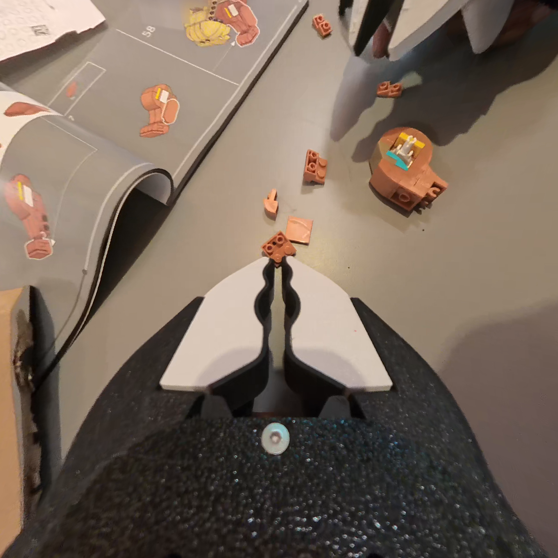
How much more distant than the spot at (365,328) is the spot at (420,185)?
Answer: 2.1 inches.
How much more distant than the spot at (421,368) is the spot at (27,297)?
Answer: 2.7 inches.
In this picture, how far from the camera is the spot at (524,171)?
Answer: It's roughly 6.0 inches from the lens.
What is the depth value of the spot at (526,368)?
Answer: 5.1 inches.
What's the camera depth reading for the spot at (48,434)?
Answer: Roughly 5.3 inches from the viewpoint.
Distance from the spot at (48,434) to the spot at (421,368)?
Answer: I'd say 7.8 inches.
